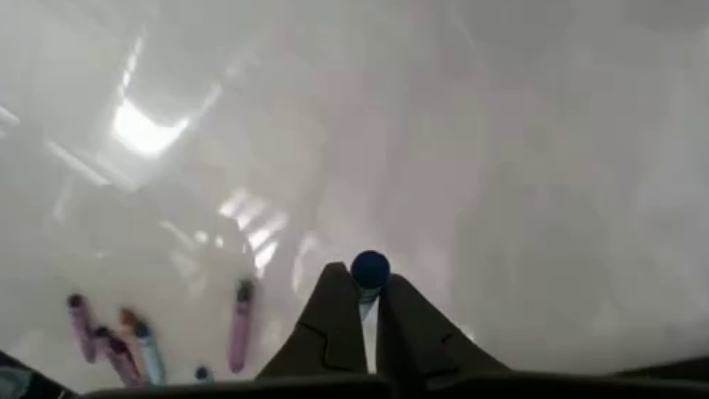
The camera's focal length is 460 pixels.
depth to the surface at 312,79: 0.135 m
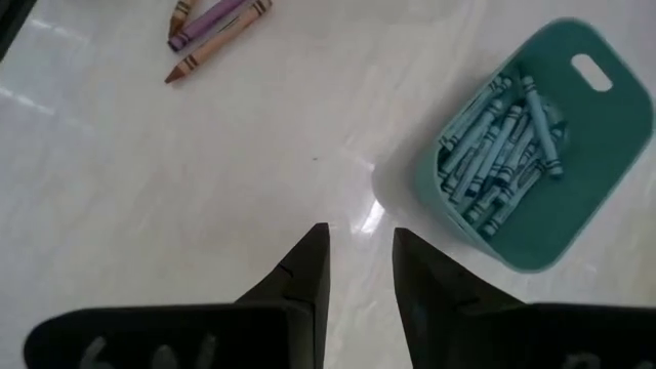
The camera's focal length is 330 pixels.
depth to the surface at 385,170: 0.247 m
